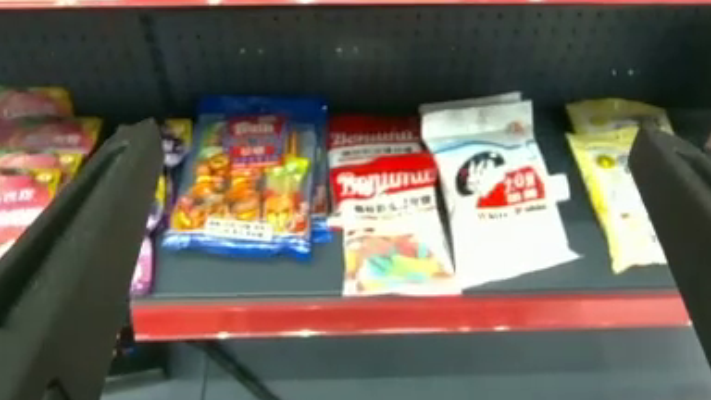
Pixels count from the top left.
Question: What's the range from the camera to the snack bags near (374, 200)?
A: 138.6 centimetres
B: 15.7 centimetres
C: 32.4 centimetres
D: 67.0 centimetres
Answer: D: 67.0 centimetres

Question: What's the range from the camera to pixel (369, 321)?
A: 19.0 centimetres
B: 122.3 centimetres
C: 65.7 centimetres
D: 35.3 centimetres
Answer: C: 65.7 centimetres

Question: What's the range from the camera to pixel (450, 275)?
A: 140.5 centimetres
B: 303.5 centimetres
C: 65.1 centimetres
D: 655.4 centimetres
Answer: C: 65.1 centimetres

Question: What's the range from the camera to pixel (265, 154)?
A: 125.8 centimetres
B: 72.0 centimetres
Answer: B: 72.0 centimetres

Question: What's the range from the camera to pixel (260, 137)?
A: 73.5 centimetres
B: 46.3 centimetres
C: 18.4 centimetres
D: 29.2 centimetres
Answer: A: 73.5 centimetres

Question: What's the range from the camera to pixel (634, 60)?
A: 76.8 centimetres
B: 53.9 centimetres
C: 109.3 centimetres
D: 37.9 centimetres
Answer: A: 76.8 centimetres

